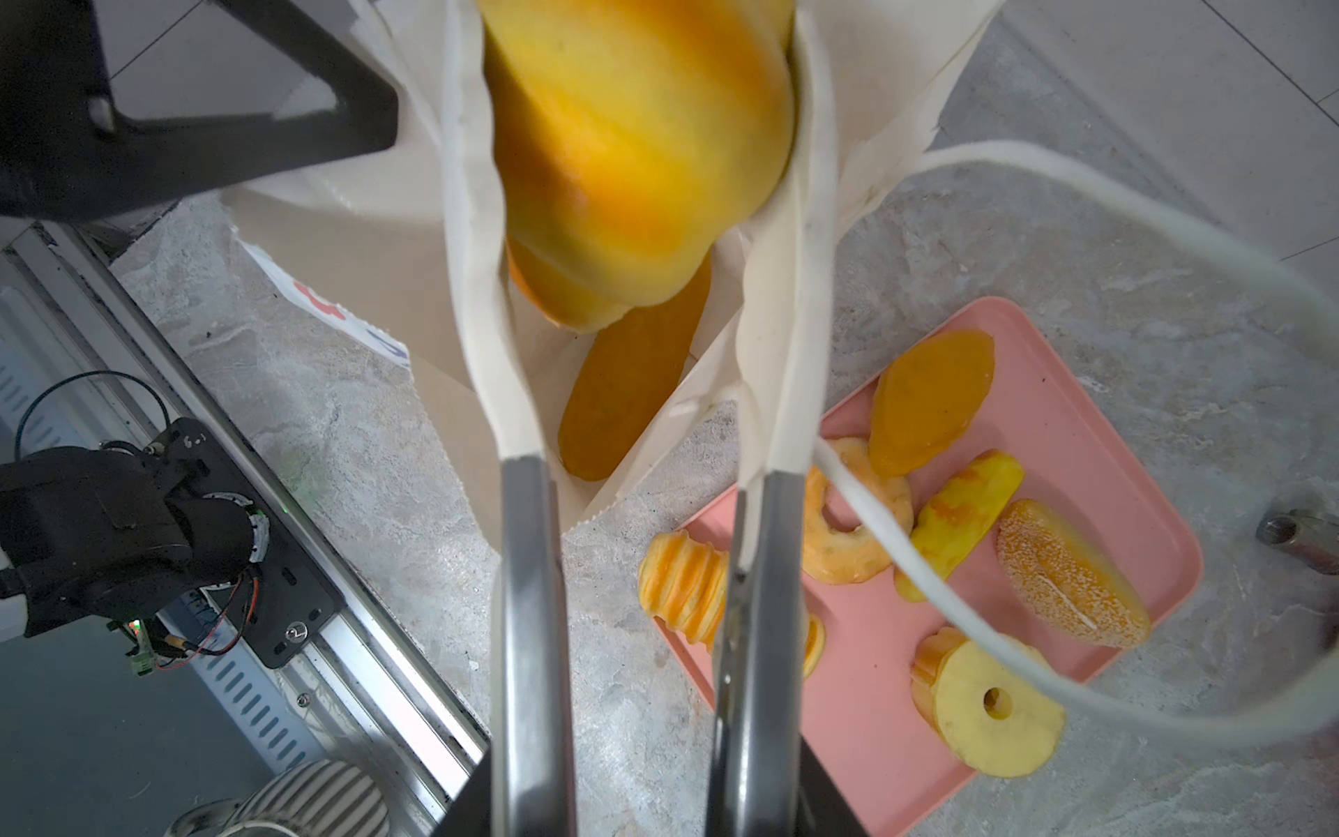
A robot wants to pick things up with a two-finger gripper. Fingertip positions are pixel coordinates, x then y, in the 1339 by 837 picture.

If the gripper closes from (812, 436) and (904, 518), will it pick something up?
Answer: No

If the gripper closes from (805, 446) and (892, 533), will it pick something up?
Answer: No

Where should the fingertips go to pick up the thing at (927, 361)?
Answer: [[885, 349], [943, 457]]

